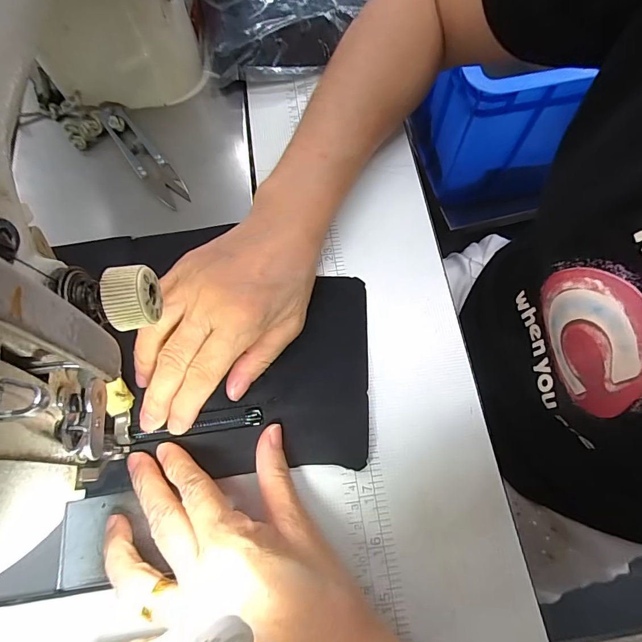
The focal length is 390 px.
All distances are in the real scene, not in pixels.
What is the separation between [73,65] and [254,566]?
334 millimetres

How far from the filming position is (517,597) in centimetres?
20.1

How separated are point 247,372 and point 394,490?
0.105 meters

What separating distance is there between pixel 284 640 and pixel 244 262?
171mm

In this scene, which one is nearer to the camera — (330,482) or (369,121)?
(330,482)

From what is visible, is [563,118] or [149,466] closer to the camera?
[149,466]

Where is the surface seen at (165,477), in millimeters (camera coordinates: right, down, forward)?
(-82, 82, 206)

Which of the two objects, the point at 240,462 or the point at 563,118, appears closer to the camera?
the point at 240,462

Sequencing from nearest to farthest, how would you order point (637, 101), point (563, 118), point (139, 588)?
point (139, 588) < point (637, 101) < point (563, 118)

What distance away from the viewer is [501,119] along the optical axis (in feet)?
1.423

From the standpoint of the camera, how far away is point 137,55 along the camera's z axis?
0.903ft

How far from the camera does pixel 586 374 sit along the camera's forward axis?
8.56 inches

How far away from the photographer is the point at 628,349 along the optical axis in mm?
191

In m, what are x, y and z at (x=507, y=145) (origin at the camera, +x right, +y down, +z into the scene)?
(0.228, -0.215, 0.481)

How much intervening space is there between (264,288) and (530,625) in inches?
8.53

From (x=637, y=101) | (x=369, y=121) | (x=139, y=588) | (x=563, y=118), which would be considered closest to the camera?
(x=139, y=588)

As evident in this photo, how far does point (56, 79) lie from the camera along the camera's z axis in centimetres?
28.5

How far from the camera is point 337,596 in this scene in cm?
16.4

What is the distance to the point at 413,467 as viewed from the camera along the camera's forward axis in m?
0.221

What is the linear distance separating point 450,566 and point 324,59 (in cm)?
35.8

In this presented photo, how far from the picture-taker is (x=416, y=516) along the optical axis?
0.212 m

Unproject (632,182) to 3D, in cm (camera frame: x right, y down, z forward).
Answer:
(14.8, -6.6, 18.7)

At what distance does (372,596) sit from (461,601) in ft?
0.148
